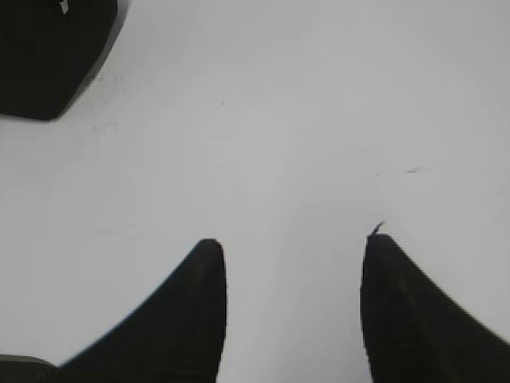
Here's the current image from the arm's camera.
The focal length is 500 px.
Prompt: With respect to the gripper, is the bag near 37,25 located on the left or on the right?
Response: left

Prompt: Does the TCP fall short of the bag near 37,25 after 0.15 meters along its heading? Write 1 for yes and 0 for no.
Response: 1

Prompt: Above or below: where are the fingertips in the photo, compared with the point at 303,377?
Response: above

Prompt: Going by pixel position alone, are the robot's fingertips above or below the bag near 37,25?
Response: below

